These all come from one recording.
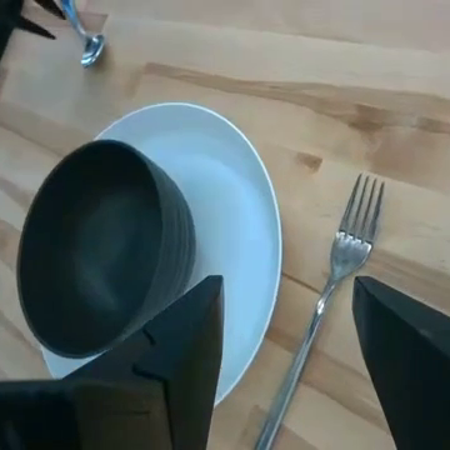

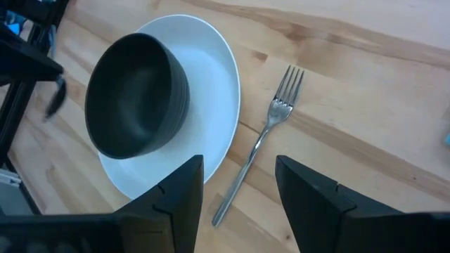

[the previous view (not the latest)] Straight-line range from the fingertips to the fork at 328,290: 167 millimeters.
